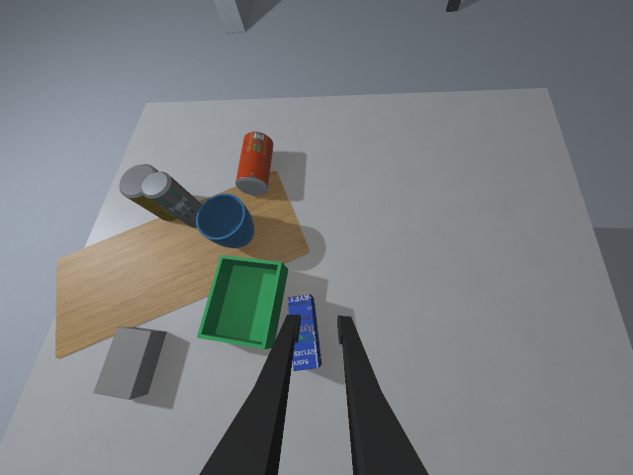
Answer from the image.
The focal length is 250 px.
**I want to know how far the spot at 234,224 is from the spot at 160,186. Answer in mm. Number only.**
149

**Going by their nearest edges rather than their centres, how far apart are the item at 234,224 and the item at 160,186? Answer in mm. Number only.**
41

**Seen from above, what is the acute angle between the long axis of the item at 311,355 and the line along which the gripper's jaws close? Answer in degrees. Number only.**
81

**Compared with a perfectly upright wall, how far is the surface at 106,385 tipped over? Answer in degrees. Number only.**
90

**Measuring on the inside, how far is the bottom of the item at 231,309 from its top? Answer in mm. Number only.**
47

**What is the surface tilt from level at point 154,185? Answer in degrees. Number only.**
0

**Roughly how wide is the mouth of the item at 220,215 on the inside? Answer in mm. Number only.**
81

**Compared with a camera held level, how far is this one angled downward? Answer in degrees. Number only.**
68

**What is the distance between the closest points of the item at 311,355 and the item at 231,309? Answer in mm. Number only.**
20

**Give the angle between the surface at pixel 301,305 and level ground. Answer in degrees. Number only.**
0

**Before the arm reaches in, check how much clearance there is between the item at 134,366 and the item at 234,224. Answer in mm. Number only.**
183

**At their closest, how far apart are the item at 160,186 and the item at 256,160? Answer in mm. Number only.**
81

